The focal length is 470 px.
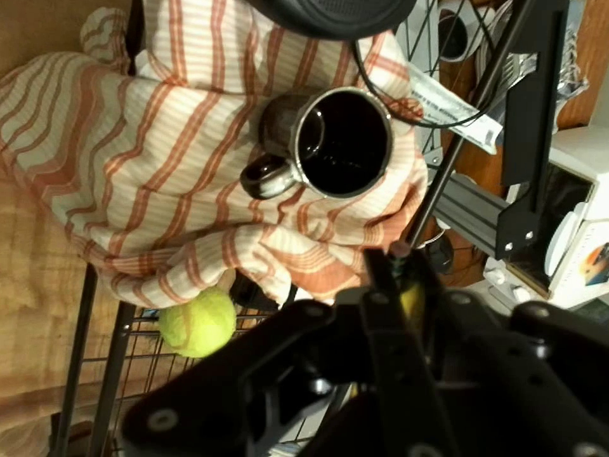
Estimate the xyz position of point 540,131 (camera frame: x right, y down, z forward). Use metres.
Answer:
(0.316, -0.130, 0.622)

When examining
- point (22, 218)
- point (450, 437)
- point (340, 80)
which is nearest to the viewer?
point (450, 437)

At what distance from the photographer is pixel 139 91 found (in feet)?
1.05

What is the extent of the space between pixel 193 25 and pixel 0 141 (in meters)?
0.28

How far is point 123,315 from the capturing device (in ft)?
1.29

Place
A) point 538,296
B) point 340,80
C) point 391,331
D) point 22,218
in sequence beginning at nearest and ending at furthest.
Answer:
point 391,331, point 340,80, point 22,218, point 538,296

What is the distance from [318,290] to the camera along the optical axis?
1.234ft

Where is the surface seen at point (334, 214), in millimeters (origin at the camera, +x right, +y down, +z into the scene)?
(27, -13, 415)

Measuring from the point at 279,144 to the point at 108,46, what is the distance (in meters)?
0.24

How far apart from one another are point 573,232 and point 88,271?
88.4 centimetres

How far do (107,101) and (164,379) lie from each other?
0.64m

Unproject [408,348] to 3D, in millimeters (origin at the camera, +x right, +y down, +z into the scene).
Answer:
(22, 25, 97)

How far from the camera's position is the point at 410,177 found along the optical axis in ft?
1.44

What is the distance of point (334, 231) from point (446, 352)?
298 mm

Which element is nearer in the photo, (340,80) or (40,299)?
(340,80)

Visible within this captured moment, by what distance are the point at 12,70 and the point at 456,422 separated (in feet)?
2.03

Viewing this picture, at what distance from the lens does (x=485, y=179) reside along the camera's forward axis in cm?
101.1

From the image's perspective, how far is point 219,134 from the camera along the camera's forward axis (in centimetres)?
34.3

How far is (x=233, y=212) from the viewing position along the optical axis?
362 millimetres

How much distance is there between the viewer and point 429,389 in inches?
3.35

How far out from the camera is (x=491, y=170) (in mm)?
1012

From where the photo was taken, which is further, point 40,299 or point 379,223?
point 40,299
